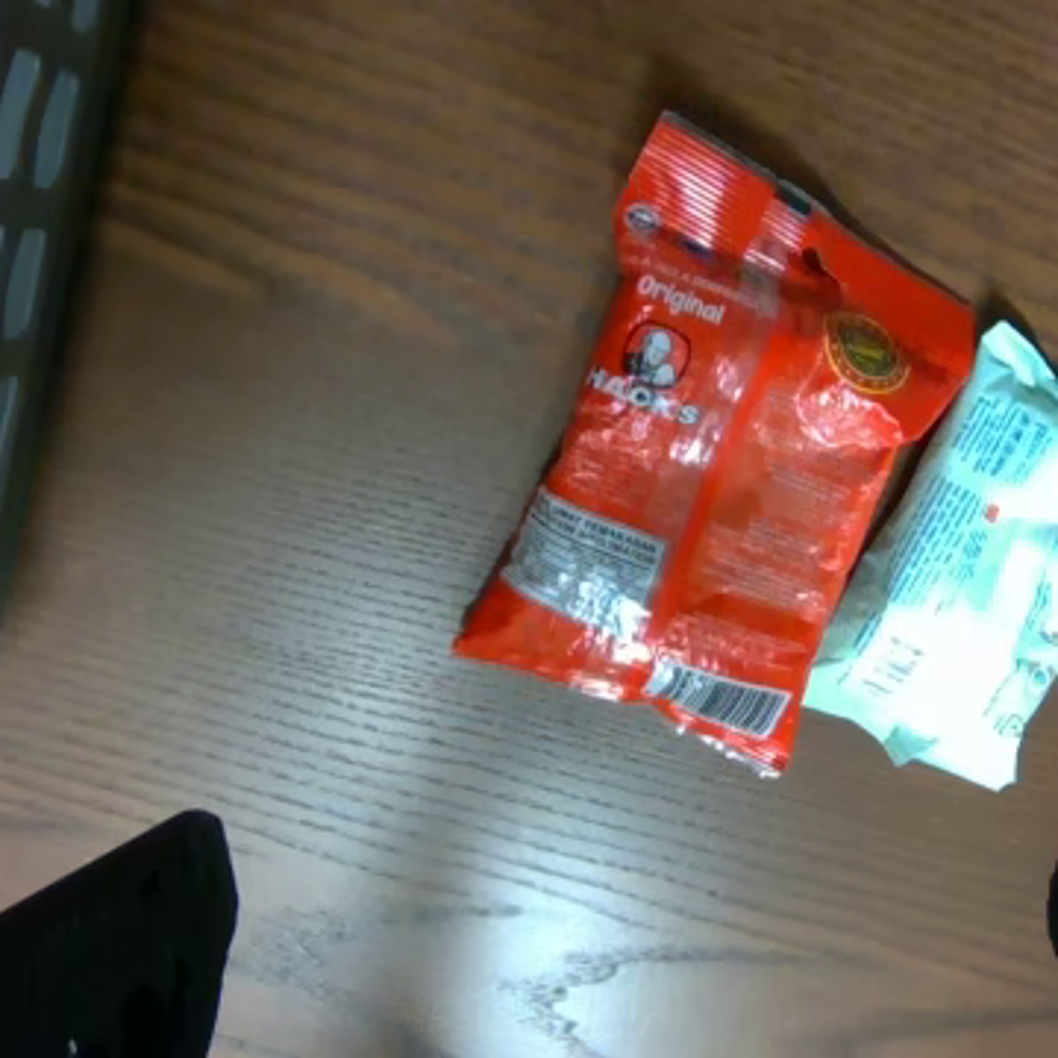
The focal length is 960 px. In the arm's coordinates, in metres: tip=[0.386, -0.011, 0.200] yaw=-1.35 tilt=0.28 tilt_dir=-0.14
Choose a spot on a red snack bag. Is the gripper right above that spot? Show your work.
Red snack bag: at (715, 442)
Going straight down, the gripper lands at: (566, 528)
Error right in the image ≈ 0.041 m
Error up in the image ≈ 0.025 m
Image right, in the arm's axes = (cos(yaw), sin(yaw)) = (cos(-1.35), sin(-1.35)) = (0.219, -0.976)
Image up, in the arm's axes = (-sin(yaw), cos(yaw)) = (0.976, 0.219)
Move = error right * image right + error up * image up = 0.041 * (0.219, -0.976) + 0.025 * (0.976, 0.219) = (0.033, -0.035) m
Goal = tip + move = (0.386, -0.011) + (0.033, -0.035) = (0.419, -0.046) m
Distance to move = sqrt(0.033^2 + (-0.035)^2) = 0.048 m
Lined up (within 0.02 m)? 0.048 >= 0.02, so no
